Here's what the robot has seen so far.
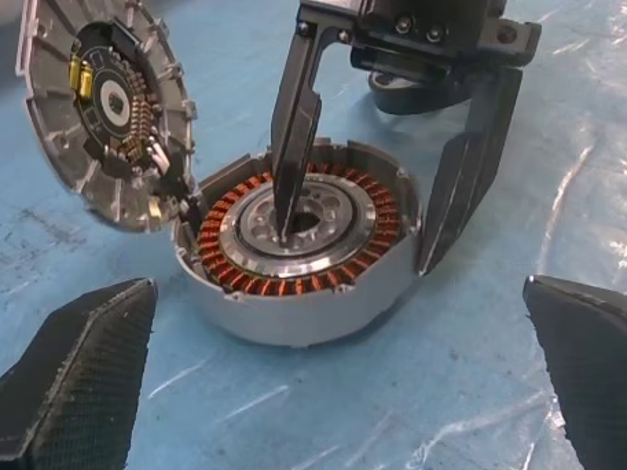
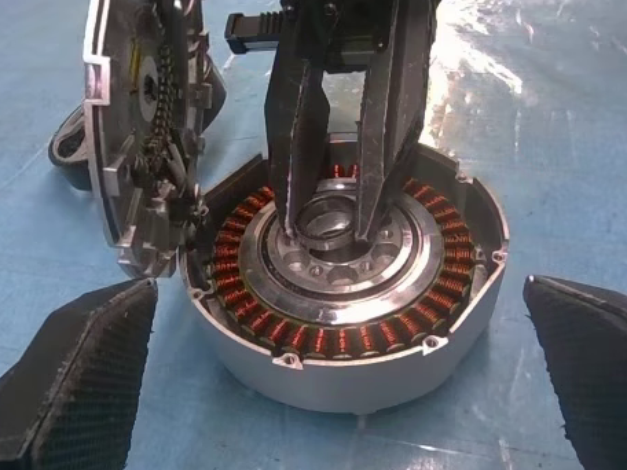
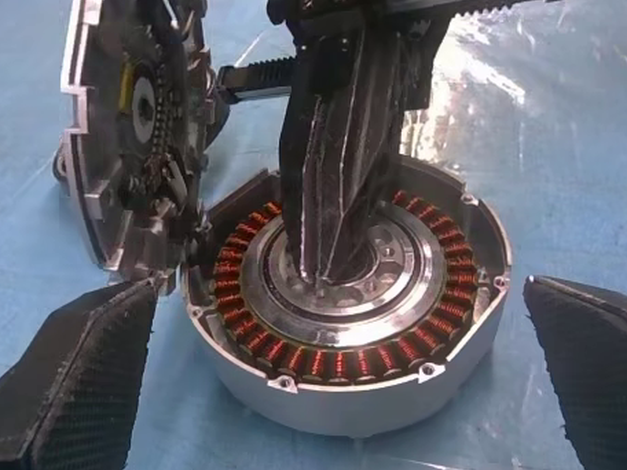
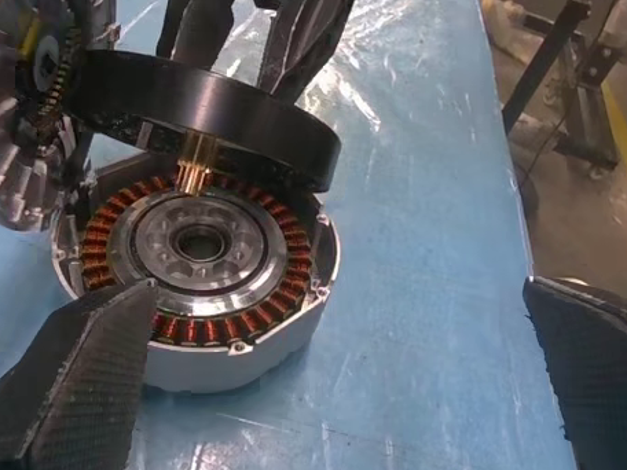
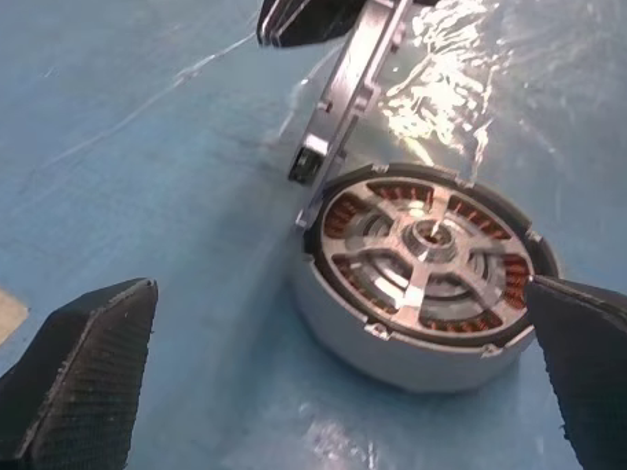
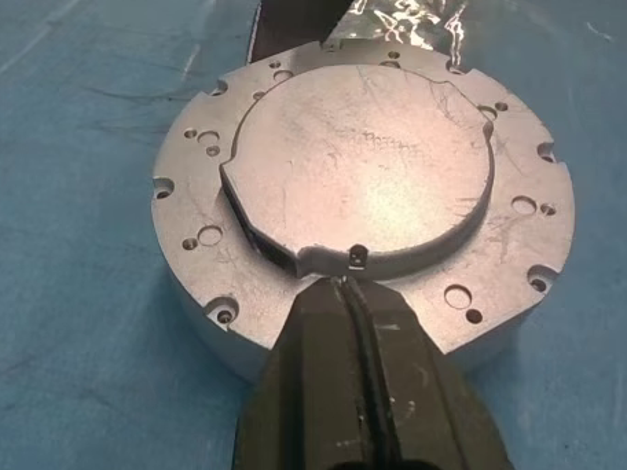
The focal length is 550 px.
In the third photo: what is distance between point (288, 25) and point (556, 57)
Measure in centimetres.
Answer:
18.3
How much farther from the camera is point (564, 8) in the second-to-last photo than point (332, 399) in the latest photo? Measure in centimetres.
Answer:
42.3
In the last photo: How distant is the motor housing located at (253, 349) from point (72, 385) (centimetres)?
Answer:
5.3
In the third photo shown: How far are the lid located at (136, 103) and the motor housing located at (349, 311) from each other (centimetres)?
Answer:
7.5
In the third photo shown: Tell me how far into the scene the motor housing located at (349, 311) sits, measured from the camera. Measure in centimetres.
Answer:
14.5
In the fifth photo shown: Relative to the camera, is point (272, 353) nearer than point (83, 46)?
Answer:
Yes
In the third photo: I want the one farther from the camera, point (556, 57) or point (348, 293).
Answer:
point (556, 57)
